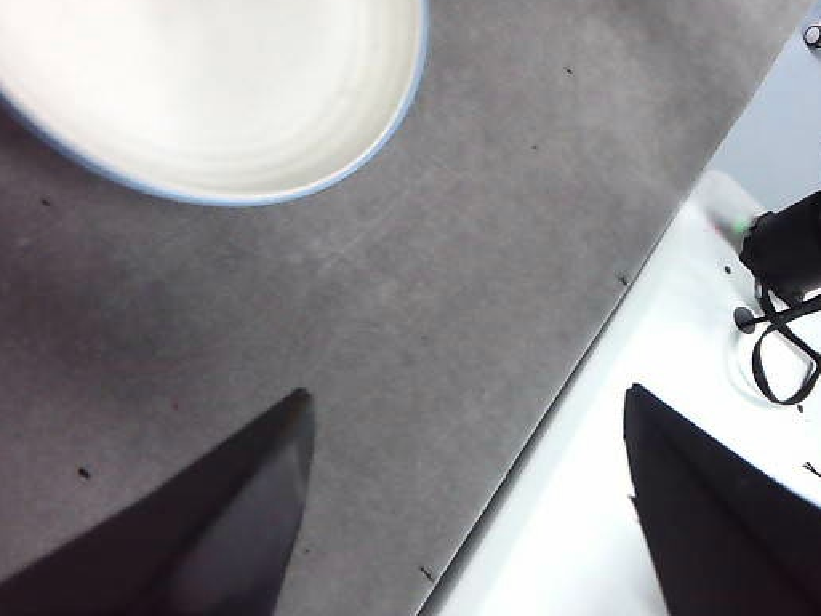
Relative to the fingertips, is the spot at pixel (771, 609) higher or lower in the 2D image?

Lower

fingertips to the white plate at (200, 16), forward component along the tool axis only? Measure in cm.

21.6 cm

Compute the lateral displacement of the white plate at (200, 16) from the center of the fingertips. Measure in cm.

Left by 11.5 cm

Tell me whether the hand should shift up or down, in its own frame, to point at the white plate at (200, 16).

Up

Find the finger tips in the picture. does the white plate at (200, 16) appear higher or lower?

Higher

